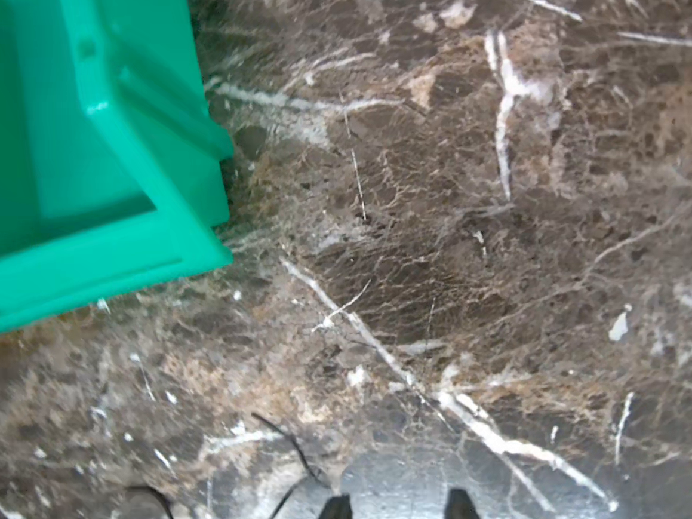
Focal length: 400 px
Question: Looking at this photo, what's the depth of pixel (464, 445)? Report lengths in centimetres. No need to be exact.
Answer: Maybe 16 cm.

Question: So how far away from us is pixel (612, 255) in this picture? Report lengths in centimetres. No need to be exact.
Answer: It's about 15 cm away.

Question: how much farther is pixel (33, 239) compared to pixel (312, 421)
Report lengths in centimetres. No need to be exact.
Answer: Pixel (33, 239) is farther by 4 cm.

